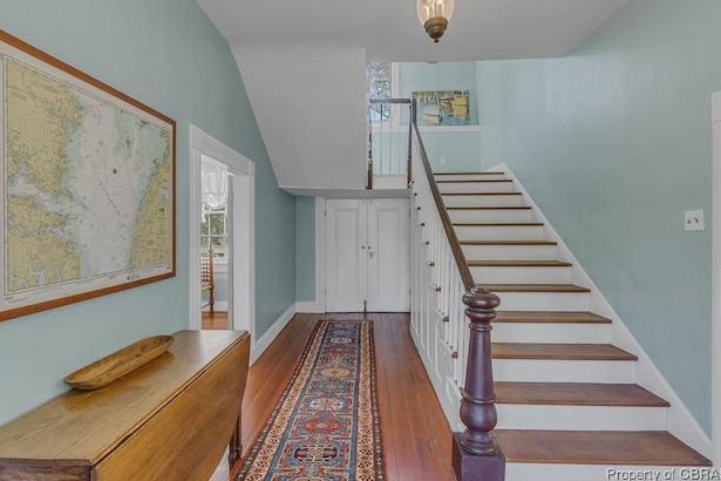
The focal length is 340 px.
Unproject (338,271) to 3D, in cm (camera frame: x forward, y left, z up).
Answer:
(528, 35, -48)

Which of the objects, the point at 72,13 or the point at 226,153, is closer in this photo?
the point at 72,13

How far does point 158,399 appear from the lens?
110 centimetres

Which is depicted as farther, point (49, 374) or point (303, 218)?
point (303, 218)

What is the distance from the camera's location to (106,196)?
1.30m

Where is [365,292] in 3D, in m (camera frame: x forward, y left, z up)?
(5.25, -0.07, -0.80)

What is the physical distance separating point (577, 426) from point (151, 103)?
9.09 ft

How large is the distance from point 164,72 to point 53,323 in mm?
1289

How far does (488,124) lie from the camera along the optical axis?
5.05 m

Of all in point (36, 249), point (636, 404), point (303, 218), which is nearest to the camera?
point (36, 249)

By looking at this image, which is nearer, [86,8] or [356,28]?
[86,8]

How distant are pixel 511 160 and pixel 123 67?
3933mm

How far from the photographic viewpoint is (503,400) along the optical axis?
1892 millimetres

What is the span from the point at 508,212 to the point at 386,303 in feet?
7.75

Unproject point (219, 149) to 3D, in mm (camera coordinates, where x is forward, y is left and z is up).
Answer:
(2382, 988, 638)

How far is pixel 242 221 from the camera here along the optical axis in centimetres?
307

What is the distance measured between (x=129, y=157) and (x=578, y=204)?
3.03m

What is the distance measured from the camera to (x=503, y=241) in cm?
321

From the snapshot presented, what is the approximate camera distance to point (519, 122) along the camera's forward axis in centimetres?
390

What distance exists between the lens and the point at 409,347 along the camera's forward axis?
3.66 m

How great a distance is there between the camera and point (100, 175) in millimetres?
1272

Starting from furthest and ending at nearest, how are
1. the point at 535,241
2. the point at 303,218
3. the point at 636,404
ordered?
the point at 303,218
the point at 535,241
the point at 636,404

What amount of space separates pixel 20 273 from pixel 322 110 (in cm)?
259
